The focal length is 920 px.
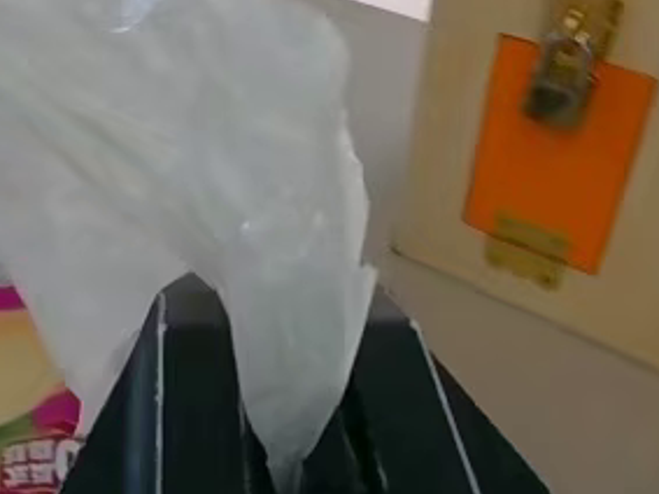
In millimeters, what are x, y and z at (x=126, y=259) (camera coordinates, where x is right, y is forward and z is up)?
(-24, 106, -2)

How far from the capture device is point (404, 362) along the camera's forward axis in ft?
0.235

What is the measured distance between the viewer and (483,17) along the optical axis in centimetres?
30.8

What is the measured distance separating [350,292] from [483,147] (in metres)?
0.262

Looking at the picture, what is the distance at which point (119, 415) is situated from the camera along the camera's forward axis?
6.6 centimetres

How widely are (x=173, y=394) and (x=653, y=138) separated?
0.258m

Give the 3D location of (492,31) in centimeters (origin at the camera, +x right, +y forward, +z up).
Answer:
(5.2, 30.9, 7.0)

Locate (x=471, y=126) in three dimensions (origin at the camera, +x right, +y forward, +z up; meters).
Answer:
(0.048, 0.329, 0.041)

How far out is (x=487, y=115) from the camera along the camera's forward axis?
32.3cm

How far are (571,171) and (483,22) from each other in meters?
0.056

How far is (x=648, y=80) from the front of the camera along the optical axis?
29.0 cm

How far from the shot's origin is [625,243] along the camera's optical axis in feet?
1.033

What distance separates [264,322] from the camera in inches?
2.82

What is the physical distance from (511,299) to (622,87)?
0.294 ft

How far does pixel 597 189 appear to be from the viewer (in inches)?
12.32

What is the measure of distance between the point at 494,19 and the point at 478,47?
0.44 inches

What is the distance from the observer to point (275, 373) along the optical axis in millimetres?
69
